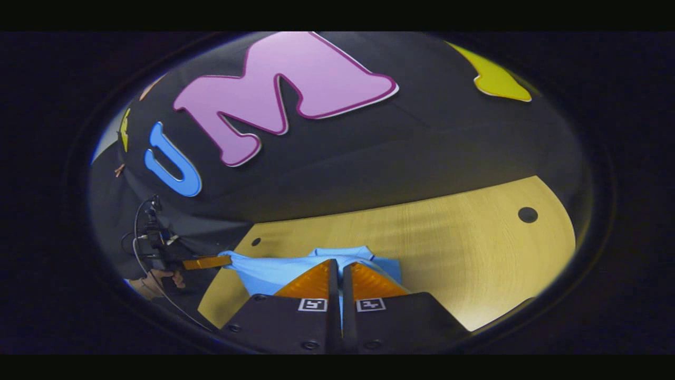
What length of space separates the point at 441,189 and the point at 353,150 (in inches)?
10.18

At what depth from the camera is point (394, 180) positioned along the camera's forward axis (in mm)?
332

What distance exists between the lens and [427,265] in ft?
0.83

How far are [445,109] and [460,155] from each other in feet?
0.43

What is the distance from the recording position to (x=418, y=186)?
0.34m

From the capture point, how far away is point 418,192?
0.36 m

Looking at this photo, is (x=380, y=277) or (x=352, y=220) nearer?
(x=380, y=277)

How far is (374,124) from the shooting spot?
219 millimetres

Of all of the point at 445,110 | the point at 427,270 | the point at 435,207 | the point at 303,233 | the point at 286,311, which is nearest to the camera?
the point at 286,311

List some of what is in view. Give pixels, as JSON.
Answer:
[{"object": "cable", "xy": [135, 240]}, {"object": "shirt", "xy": [263, 274]}]

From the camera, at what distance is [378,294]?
7.9 cm

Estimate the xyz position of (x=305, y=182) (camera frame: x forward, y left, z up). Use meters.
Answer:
(0.352, 0.074, 0.052)

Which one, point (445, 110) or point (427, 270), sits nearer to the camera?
point (445, 110)

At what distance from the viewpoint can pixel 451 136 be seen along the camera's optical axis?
8.15 inches

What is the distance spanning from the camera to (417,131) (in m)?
0.21

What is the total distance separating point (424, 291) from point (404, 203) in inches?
10.65

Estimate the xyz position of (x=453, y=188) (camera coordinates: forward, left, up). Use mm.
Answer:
(338, -308, 42)

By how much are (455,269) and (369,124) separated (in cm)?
33.8
